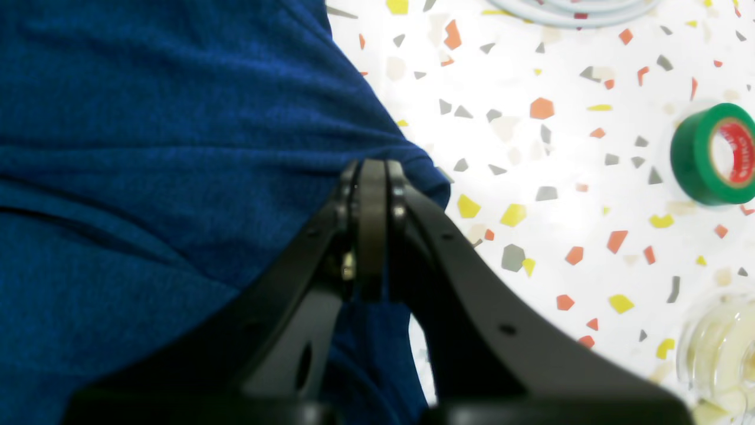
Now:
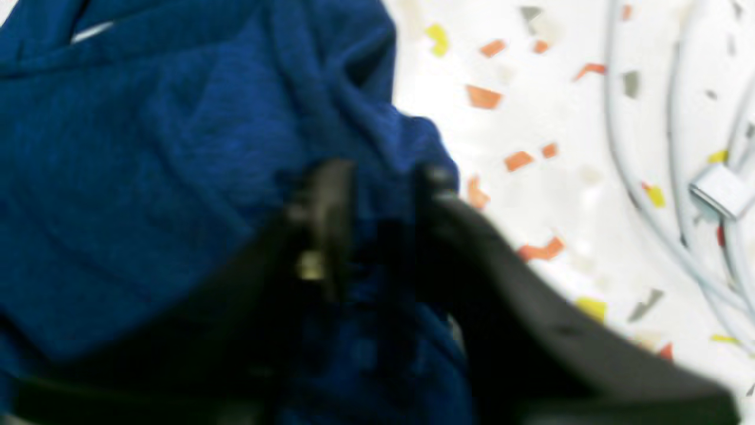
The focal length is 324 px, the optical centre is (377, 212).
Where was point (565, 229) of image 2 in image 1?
out of view
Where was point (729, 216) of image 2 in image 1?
out of view
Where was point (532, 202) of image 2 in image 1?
out of view
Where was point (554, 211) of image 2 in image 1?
out of view
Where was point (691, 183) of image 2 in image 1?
out of view
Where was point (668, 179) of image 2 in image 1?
out of view
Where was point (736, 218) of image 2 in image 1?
out of view
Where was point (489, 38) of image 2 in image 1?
out of view
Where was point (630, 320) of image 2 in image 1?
[425, 9]
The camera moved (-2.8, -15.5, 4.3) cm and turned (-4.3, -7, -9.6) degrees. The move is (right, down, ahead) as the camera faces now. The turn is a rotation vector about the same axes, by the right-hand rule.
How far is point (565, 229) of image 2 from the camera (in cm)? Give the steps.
Match in image 1: out of view, so can't triangulate
Depth ~ 11.9 cm
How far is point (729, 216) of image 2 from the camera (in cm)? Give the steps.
Match in image 1: out of view, so can't triangulate
Depth ~ 11.0 cm
